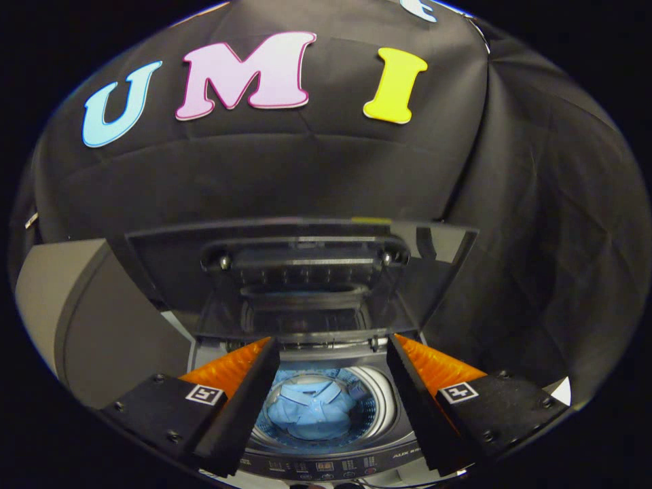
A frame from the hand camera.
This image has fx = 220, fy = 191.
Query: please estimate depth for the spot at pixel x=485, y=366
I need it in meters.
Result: The depth is 0.587 m.
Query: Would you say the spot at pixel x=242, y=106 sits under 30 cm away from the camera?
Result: No
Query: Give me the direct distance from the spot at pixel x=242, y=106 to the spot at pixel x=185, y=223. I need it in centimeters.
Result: I'd say 46.5 cm.
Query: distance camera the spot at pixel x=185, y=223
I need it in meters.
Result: 0.635 m, roughly.
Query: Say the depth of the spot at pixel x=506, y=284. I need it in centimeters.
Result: I'd estimate 54.9 cm.
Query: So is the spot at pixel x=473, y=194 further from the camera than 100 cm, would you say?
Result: No
